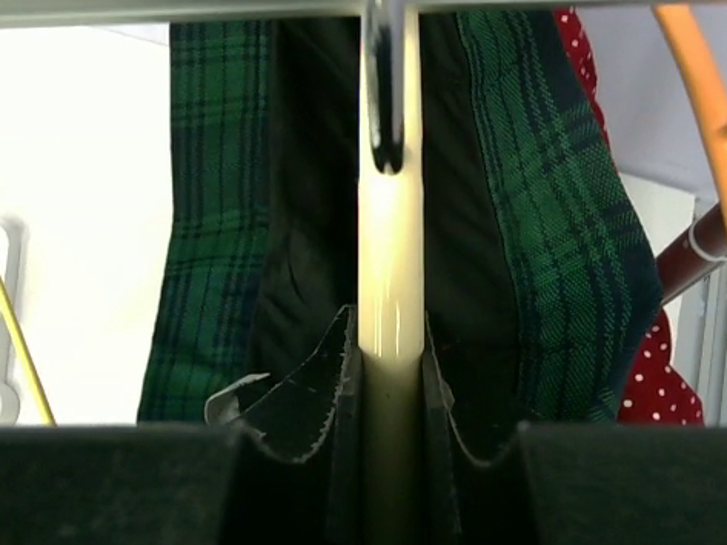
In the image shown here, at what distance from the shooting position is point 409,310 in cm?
11.2

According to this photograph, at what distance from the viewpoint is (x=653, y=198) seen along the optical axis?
24.86 inches

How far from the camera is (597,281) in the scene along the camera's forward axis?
18.2 cm

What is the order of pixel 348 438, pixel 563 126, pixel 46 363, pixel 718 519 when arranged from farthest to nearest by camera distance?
pixel 46 363
pixel 563 126
pixel 348 438
pixel 718 519

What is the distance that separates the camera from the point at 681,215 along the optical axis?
2.050 feet

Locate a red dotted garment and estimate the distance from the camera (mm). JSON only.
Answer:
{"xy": [655, 390], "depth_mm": 260}

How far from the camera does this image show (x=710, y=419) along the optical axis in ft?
1.894

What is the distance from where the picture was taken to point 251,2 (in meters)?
0.099

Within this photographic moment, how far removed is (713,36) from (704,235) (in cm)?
28.3

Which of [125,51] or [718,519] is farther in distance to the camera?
[125,51]

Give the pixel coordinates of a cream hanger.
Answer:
(391, 329)

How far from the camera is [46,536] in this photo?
0.032 metres

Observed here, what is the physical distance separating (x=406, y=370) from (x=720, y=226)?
0.187 m

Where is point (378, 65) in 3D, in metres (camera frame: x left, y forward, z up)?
(-0.003, 0.105, 0.037)

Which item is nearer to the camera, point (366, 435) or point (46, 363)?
point (366, 435)

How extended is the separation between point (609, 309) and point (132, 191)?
22.65 inches

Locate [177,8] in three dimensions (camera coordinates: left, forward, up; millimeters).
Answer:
(31, 99, 44)

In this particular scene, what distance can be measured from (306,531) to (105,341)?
1.937 ft

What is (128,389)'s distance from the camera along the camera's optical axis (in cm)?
57.7
